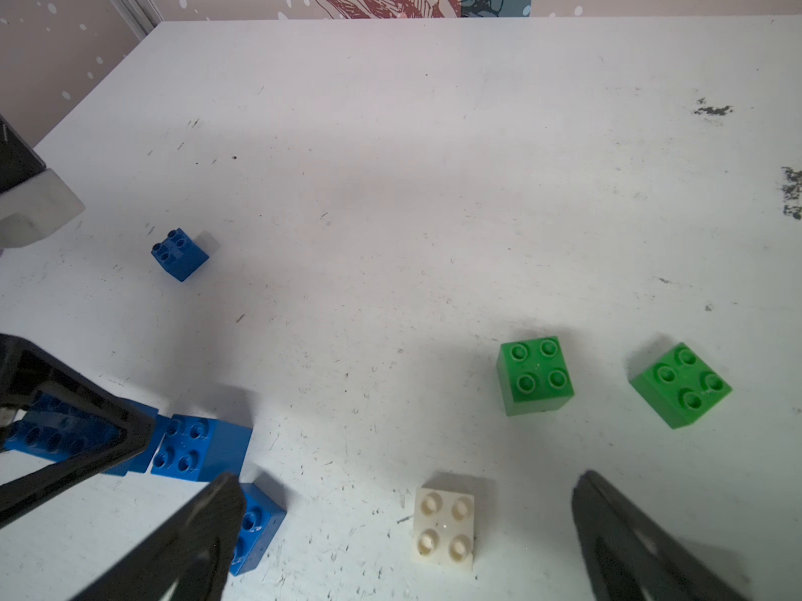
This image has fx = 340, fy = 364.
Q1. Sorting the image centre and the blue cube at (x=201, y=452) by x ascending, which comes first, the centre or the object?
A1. the object

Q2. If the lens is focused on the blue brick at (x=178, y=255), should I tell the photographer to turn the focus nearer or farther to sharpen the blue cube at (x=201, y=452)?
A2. nearer

